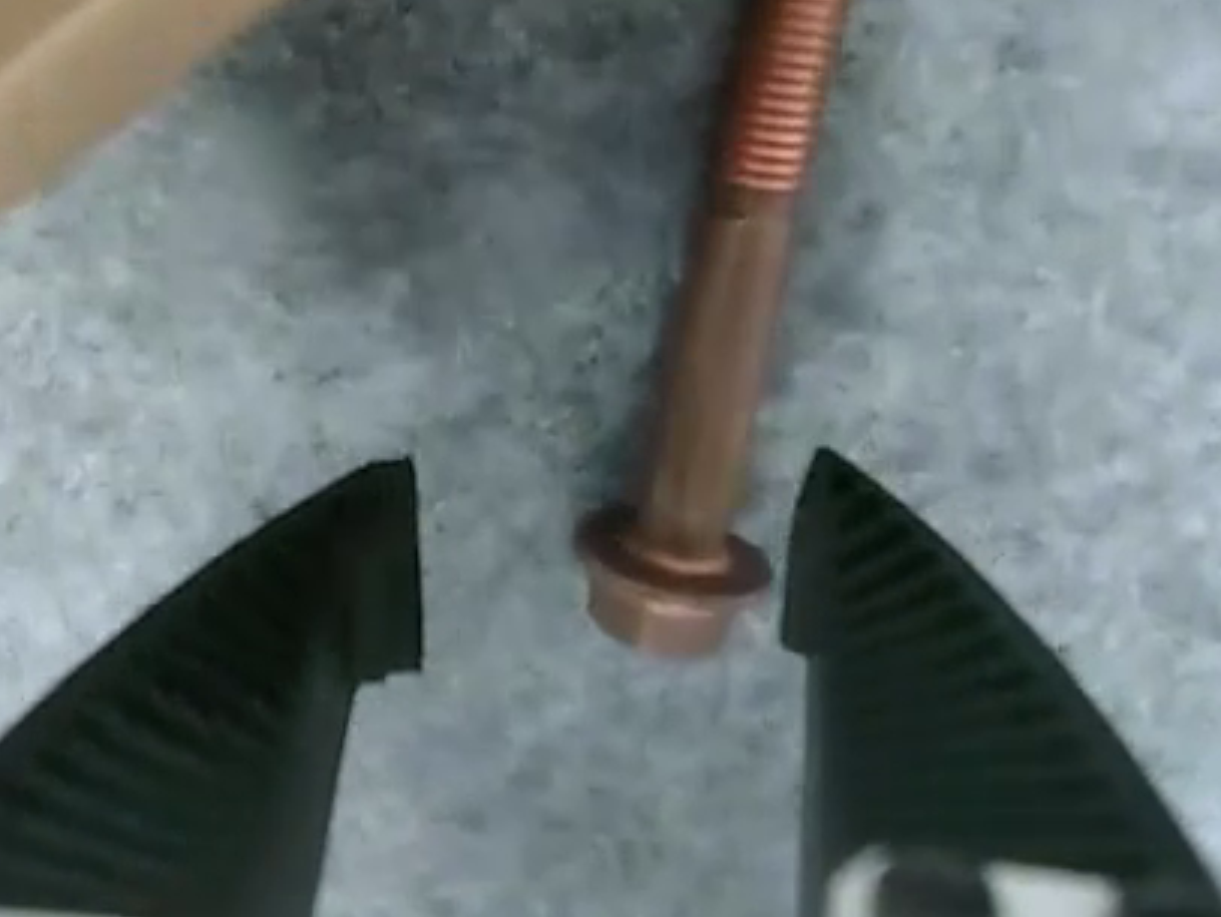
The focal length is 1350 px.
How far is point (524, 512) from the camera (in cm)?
15.0
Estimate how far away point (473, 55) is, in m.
0.136
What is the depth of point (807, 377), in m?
0.145
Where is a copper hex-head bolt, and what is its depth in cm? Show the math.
Pixel: (669, 566)
Endpoints: (660, 654), (746, 32)
Apparent size = √((746 − 660)² + (654 − 32)²) = 628 px
Real size ≈ 6.2 cm
Depth = focal length × real size ÷ apparent size = 1350 × 6.2 ÷ 628 = 13.3 cm
